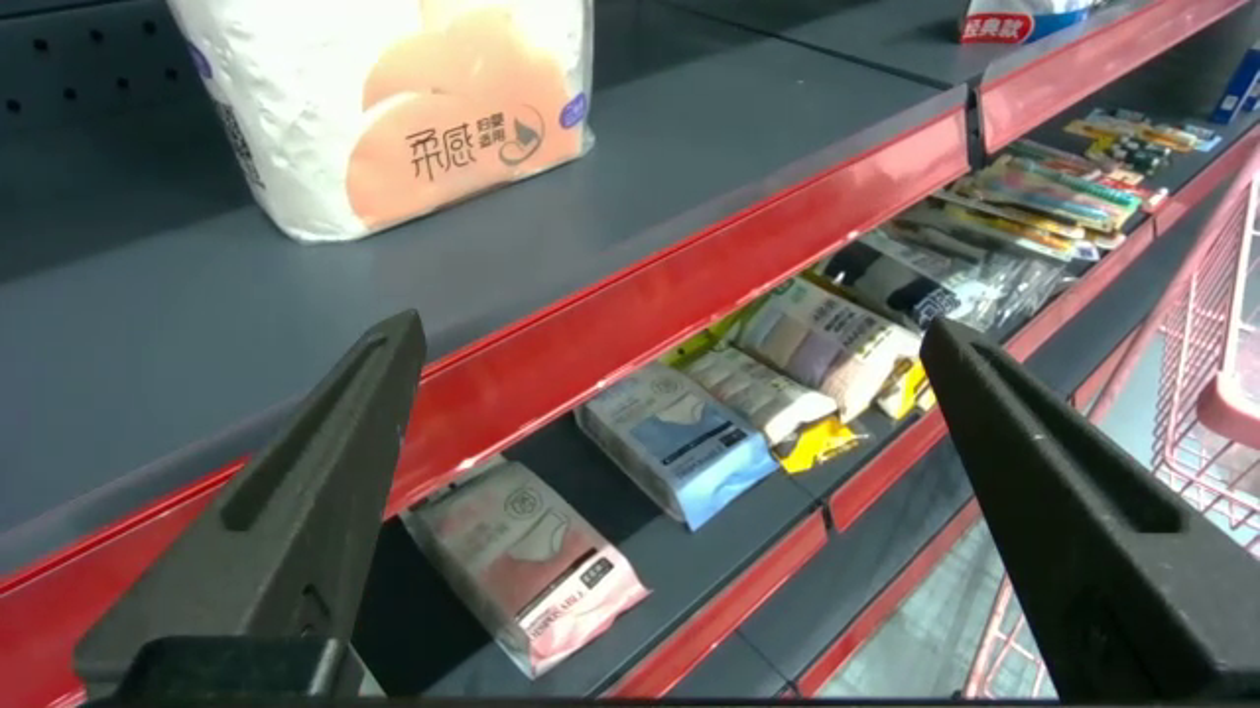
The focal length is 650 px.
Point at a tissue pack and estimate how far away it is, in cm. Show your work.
Pixel: (676, 439)
Edges: (636, 482), (714, 400)
Size in pixels = √((714 - 636)² + (482 - 400)²) = 113 px
Actual size ≈ 12.6 cm
Depth = focal length × actual size / size in pixels = 650 × 12.6 / 113 = 72.5 cm
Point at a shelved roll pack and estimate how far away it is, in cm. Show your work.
Pixel: (400, 105)
Edges: (223, 120), (583, 120)
Size in pixels = 583 - 223 = 360 px
Actual size ≈ 14.9 cm
Depth = focal length × actual size / size in pixels = 650 × 14.9 / 360 = 26.9 cm
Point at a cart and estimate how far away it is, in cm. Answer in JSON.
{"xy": [1201, 323], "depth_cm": 64.2}
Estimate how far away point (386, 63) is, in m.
0.240
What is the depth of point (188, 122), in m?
0.370
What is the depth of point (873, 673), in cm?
103.0
